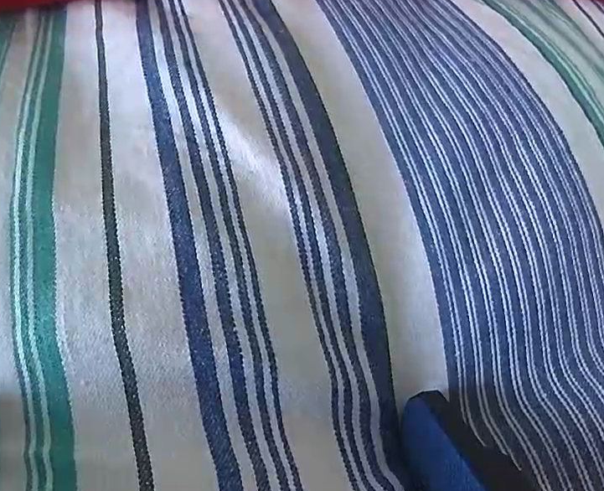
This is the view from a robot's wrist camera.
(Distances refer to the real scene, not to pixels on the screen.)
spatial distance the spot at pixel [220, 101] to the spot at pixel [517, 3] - 128 mm
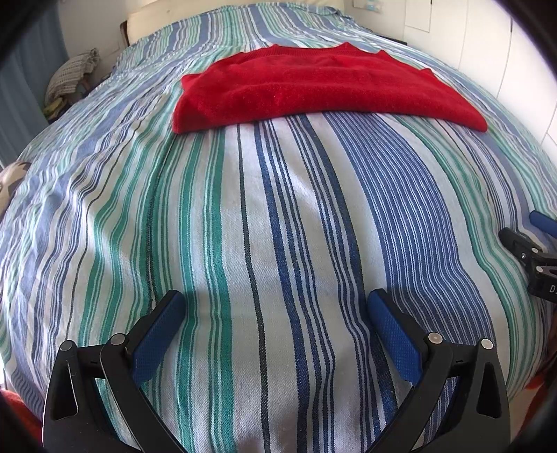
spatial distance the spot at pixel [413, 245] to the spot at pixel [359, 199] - 38 mm
